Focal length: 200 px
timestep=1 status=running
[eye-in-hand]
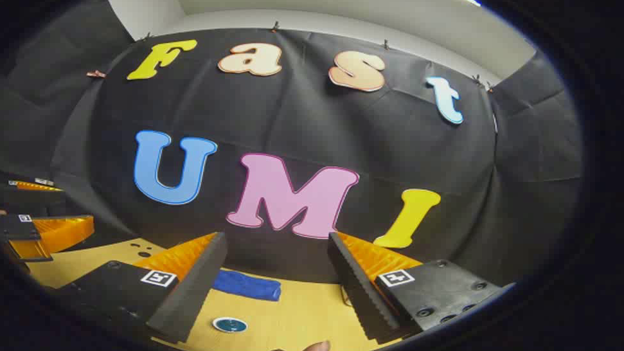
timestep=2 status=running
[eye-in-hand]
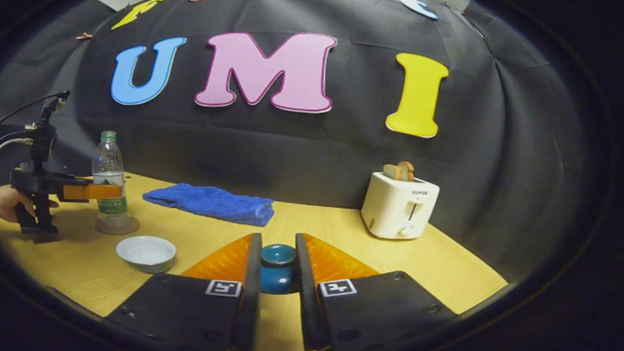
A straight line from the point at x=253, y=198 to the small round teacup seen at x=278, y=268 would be 0.457 meters long.
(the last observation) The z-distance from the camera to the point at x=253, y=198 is 0.541 meters.
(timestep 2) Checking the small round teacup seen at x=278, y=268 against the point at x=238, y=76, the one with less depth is the small round teacup seen at x=278, y=268.
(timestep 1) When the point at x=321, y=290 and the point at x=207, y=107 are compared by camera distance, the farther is the point at x=321, y=290.
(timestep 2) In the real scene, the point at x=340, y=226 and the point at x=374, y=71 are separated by 0.465 meters, point to point.
